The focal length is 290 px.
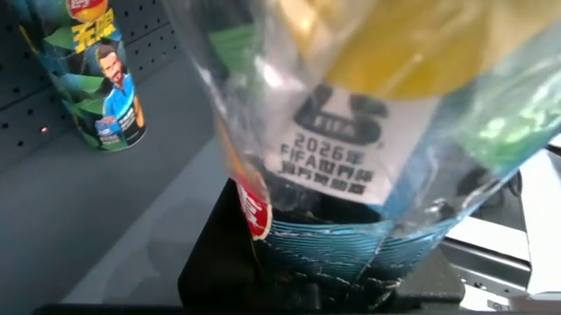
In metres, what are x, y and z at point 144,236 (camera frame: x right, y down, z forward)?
(-0.119, 0.066, 0.250)

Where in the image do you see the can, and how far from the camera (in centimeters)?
(100, 79), 26.1 centimeters

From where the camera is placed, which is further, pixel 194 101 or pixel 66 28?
pixel 194 101

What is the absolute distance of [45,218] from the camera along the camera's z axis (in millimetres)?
251

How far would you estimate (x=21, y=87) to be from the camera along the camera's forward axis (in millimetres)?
274

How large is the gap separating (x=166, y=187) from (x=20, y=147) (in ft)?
0.513

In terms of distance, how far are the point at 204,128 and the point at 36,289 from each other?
0.224m

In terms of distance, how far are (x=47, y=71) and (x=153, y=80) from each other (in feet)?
0.574

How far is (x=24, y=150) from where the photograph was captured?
0.968 feet

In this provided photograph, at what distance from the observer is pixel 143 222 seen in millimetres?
260

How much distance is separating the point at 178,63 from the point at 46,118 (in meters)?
0.205

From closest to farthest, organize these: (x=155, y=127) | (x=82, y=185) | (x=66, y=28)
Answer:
(x=66, y=28)
(x=82, y=185)
(x=155, y=127)

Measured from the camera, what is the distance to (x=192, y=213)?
10.74 inches

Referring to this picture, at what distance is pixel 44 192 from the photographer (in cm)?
26.8

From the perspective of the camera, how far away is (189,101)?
397 mm

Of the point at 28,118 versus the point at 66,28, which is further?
the point at 28,118

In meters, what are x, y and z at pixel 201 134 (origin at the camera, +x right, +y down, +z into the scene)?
(-0.098, -0.035, 0.358)

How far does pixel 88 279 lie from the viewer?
0.727 ft
